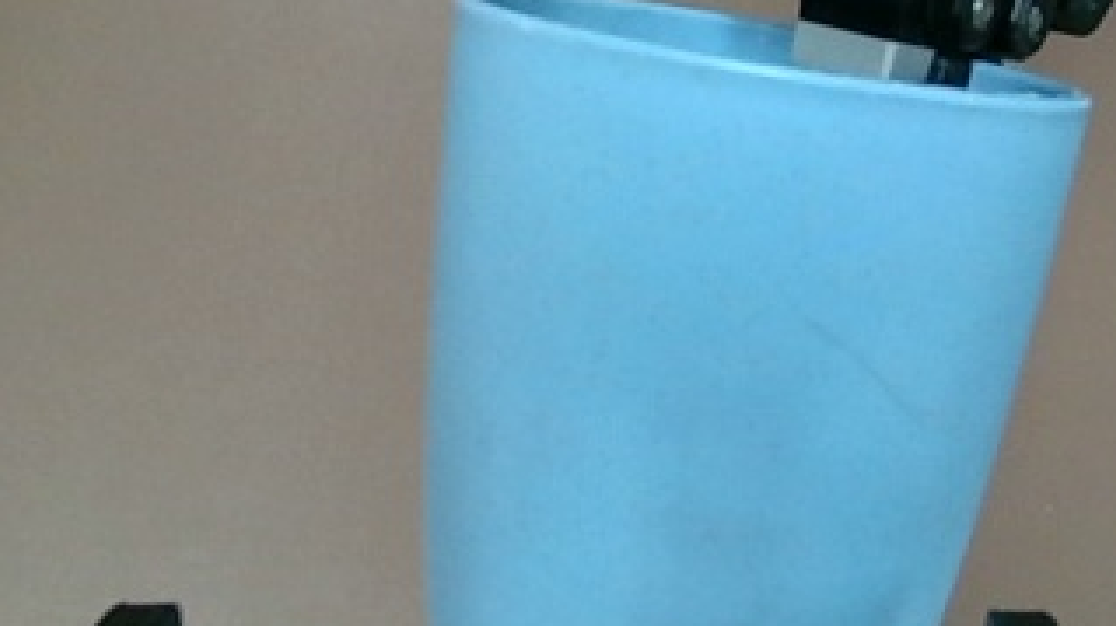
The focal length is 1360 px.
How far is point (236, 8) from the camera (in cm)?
57.4
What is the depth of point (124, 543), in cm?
46.7
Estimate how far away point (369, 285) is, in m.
0.53
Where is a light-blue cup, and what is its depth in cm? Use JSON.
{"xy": [739, 285], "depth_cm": 17.6}
